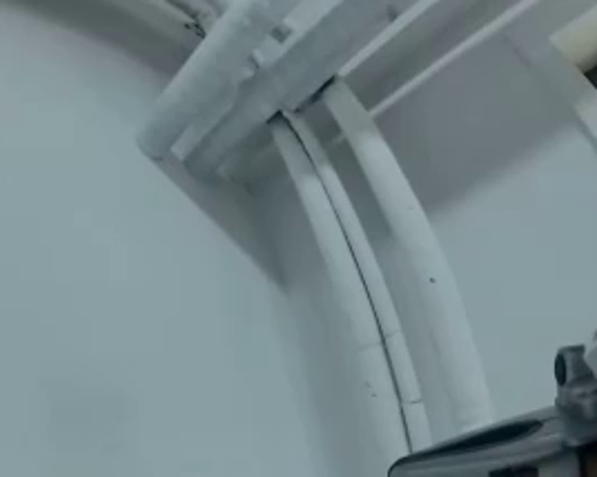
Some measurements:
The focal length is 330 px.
What depth would a depth sensor at the camera report for point (81, 123)? Reply in plain English. Along the camera's viewing axis, point (81, 123) is 83.0 centimetres out.
Is point (183, 123) in front of point (259, 250), as seen from the camera? Yes
Tell me the distance from the viewpoint to point (228, 188). Reply in plain English. From the lens, point (228, 188) is about 128.2 centimetres away.
i need the depth for point (326, 41)
Reply in plain English. The z-distance from the camera to point (326, 41) is 92.5 centimetres.
Find the depth of point (275, 266). Reply in plain English. Measured from the camera, point (275, 266) is 124.7 centimetres away.
Please report the distance between the lens and point (154, 190). Reply in plain English. The camera sees point (154, 190) at a depth of 92.8 centimetres.
Compute the norm of the vector from point (275, 266) to point (81, 123). Reply in plain English. The straight-line distance between point (275, 266) and point (81, 123) is 79.6 centimetres.
